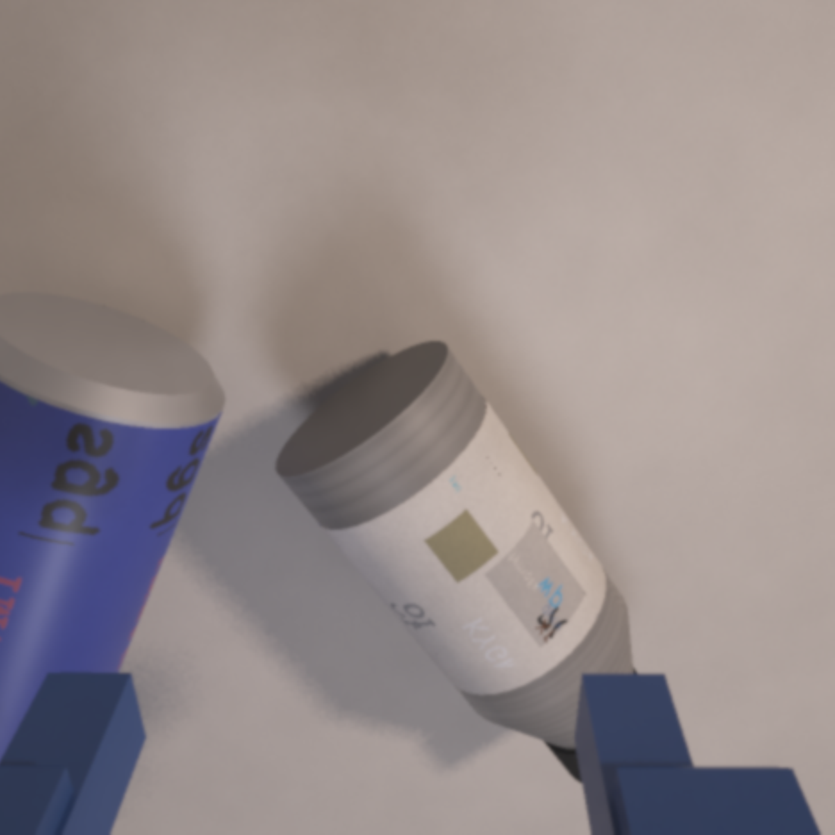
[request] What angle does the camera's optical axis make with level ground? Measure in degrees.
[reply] 70°
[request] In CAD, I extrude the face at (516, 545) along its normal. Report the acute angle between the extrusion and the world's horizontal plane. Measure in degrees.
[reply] 57°
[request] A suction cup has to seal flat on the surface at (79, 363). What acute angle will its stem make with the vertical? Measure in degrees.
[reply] 90°
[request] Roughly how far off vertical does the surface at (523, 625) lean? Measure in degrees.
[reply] 81°
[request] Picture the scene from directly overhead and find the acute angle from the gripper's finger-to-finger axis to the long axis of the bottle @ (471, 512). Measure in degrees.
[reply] 56°
